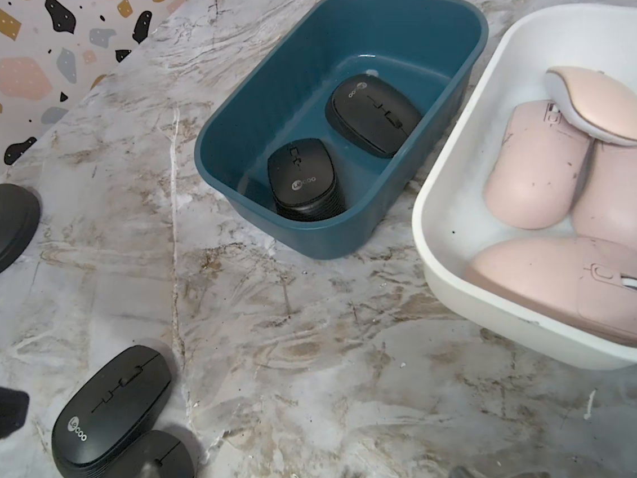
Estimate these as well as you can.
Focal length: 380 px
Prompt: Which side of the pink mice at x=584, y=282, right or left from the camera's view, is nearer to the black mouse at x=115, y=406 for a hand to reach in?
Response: Left

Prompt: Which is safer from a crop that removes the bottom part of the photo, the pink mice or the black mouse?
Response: The pink mice

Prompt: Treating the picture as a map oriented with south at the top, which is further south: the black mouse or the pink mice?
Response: The pink mice

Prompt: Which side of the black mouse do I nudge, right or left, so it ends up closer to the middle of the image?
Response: Left

